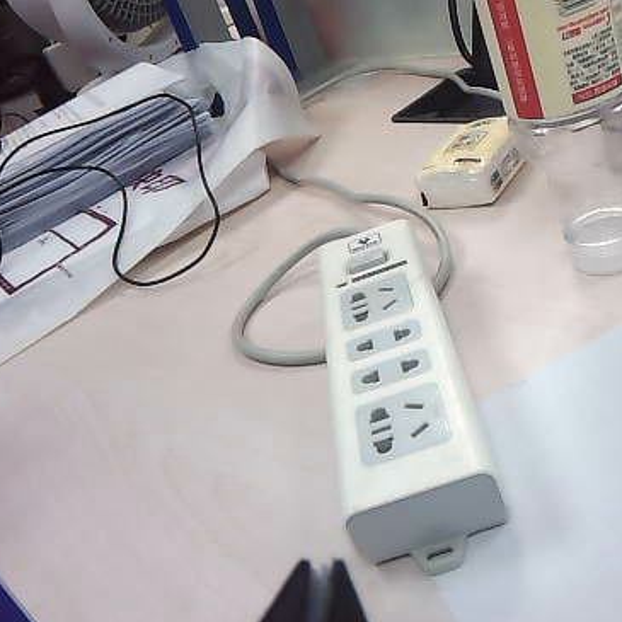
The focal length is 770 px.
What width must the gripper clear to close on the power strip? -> 0.054 m
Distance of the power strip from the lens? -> 0.308 m
